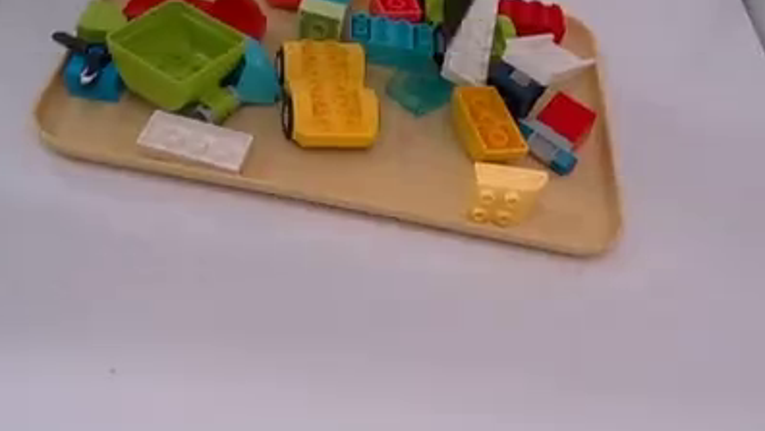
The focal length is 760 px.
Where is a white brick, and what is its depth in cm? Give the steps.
Location: (196, 142)
Opposite edges: (143, 128), (246, 155)
Span in pixels = √((246 − 143)² + (155 − 128)²) = 106 px
True span ≈ 6.5 cm
Distance = focal length × true span / span in pixels = 760 × 6.5 / 106 = 46.6 cm
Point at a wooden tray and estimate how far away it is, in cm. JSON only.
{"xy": [333, 196], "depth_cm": 46.4}
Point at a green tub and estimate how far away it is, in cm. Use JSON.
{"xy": [170, 55], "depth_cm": 49.6}
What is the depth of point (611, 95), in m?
0.604
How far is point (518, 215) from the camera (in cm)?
48.1
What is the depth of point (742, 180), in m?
0.566
